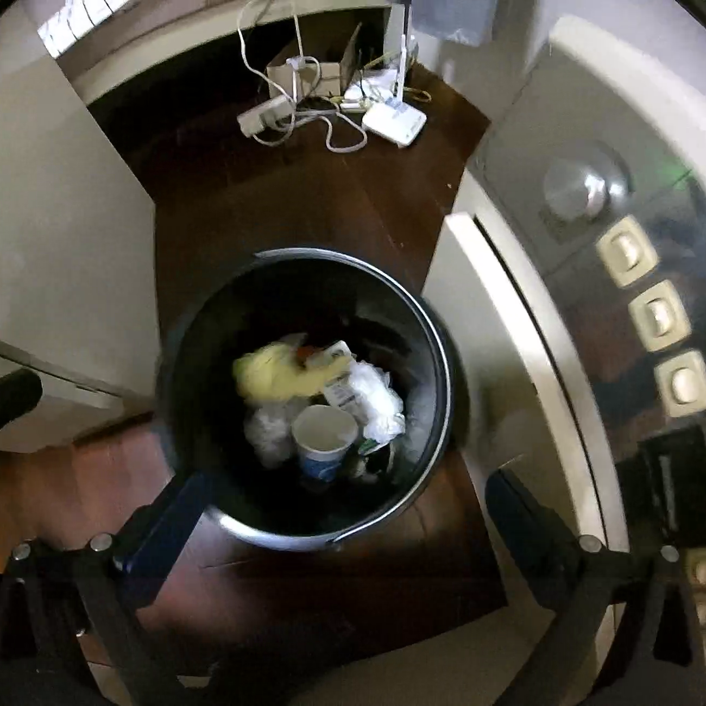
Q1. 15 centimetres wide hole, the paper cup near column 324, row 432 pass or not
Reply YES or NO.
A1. YES

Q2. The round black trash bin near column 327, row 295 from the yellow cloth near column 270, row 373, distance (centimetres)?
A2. 10.0 centimetres

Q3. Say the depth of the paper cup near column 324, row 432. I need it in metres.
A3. 0.352 metres

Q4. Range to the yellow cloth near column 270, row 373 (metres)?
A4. 0.339 metres

